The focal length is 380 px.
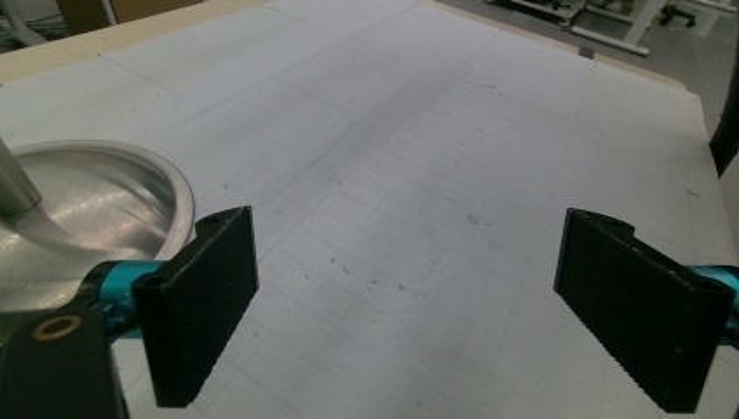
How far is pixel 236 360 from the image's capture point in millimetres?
162

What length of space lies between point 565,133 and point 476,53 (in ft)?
0.528

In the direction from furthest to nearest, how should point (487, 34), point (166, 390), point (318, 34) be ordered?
1. point (487, 34)
2. point (318, 34)
3. point (166, 390)

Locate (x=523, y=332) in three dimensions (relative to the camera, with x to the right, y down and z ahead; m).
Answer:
(0.078, 0.062, 0.191)

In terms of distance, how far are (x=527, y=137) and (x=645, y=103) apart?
193 millimetres

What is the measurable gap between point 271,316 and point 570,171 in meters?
0.251

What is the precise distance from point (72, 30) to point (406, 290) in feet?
6.053

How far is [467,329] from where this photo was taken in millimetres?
188

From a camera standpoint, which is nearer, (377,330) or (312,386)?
(312,386)

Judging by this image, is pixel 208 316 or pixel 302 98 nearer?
pixel 208 316

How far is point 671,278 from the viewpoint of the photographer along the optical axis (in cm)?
5.7

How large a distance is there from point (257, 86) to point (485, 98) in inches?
8.35

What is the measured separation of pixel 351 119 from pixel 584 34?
2.864 metres

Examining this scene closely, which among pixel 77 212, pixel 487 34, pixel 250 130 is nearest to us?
pixel 77 212

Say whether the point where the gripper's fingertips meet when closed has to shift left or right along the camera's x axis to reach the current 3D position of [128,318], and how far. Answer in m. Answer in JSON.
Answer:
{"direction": "left", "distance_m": 0.054}

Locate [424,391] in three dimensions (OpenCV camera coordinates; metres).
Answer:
(0.024, 0.079, 0.164)

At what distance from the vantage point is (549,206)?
26.4 centimetres

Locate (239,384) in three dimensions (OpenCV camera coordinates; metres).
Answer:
(-0.054, 0.072, 0.155)

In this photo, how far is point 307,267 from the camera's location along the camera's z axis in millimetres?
201

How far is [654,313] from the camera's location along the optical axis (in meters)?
0.059

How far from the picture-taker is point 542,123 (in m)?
0.347

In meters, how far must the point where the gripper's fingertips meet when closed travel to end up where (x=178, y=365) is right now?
0.067

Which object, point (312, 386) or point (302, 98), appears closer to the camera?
point (312, 386)

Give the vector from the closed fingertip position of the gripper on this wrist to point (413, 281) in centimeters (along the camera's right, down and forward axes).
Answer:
(1.4, 3.2, 9.1)

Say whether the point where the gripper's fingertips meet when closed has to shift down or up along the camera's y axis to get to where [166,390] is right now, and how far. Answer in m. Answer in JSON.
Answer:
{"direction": "down", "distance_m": 0.025}

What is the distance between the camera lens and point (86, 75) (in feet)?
0.986

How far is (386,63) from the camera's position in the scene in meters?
0.388
